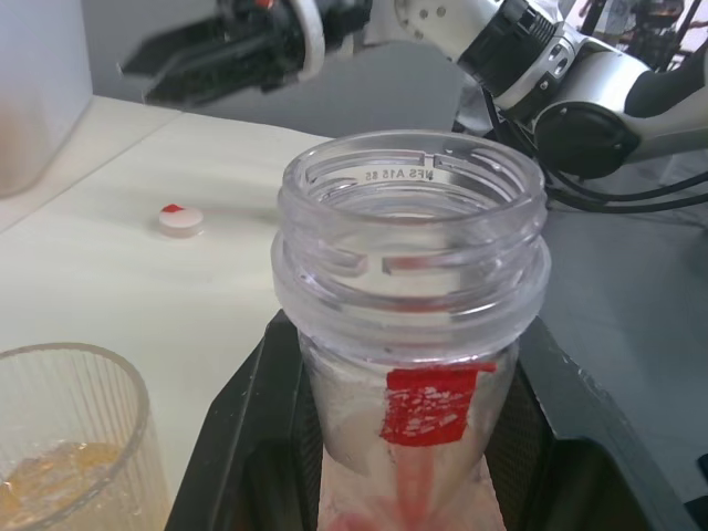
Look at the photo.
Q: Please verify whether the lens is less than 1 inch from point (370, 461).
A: nope
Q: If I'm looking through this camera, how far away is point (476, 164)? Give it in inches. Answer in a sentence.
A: The picture puts point (476, 164) at a depth of 2.8 inches.
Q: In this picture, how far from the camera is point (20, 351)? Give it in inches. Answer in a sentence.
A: In this image, the depth of point (20, 351) is roughly 5.7 inches.
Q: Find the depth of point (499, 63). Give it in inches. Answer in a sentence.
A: From where the picture was taken, point (499, 63) is about 10.9 inches away.
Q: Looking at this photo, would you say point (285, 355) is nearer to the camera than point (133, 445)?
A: yep
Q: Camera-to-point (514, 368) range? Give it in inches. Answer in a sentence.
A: Point (514, 368) is at a depth of 2.5 inches.
